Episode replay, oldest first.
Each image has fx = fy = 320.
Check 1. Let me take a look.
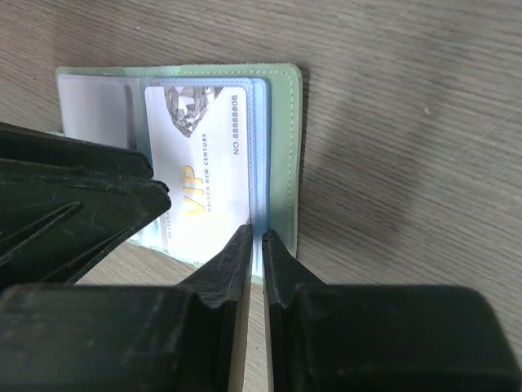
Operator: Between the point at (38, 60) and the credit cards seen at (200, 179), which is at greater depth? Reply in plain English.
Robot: My answer is the point at (38, 60).
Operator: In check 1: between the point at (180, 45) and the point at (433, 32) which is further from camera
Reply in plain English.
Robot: The point at (180, 45), by depth.
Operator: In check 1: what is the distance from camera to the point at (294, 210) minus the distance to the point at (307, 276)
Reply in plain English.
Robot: Close to 0.052 meters.
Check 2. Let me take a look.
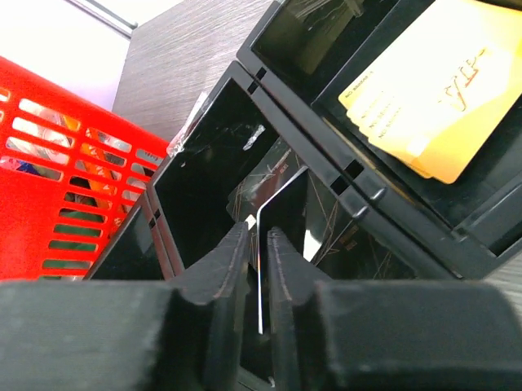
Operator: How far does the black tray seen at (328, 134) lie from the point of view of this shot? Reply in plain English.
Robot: 0.146 meters.
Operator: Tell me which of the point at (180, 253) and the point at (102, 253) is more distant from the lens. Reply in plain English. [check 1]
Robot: The point at (180, 253).
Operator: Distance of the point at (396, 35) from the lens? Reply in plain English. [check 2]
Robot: That's 0.216 meters.
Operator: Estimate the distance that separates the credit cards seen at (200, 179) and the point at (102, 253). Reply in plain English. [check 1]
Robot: That's roughly 0.053 meters.
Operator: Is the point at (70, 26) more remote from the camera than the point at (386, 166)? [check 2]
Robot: Yes.
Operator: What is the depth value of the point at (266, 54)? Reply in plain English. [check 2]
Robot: That's 0.204 meters.
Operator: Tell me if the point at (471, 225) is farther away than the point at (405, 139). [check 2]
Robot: No.
